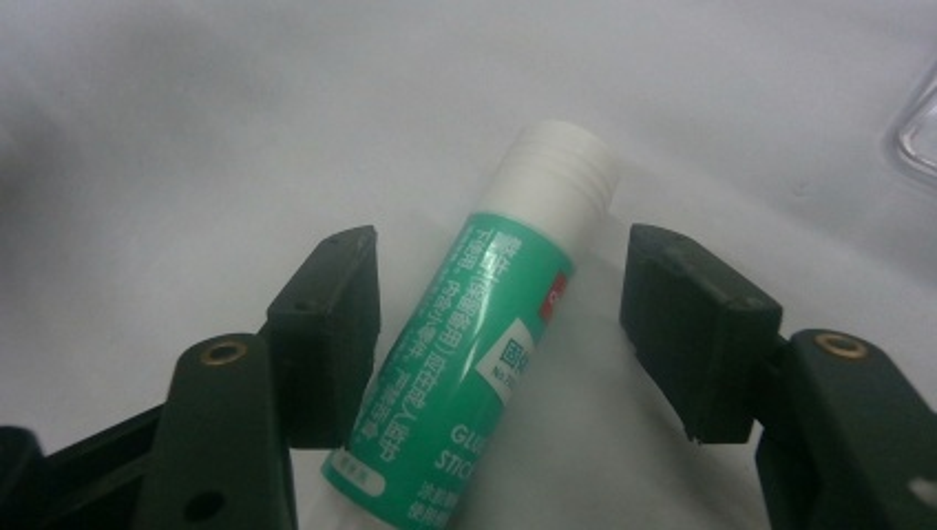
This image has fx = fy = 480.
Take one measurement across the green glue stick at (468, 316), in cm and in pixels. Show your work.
Real size ≈ 2.4 cm
Endpoints: (427, 292), (533, 354)
Size in pixels = √((533 − 427)² + (354 − 292)²) = 123 px
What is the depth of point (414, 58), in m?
0.152
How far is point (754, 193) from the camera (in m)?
0.114
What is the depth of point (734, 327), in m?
0.067
